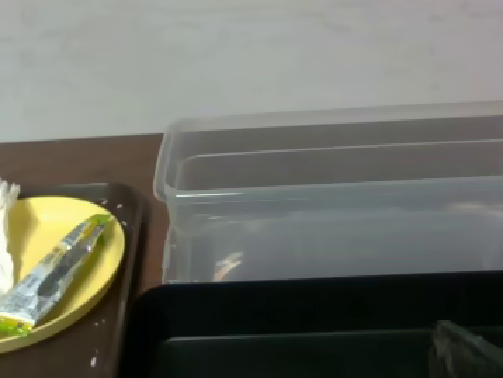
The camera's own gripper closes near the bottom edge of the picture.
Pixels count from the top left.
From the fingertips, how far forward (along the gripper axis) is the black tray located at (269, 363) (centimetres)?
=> ~14.2 centimetres.
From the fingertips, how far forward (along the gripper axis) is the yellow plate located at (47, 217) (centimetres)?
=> ~30.3 centimetres.
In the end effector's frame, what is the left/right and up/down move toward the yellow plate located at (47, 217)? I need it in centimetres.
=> 13.8 centimetres left, then 12.4 centimetres down.
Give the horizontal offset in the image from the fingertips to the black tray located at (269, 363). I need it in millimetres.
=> 46 millimetres right.
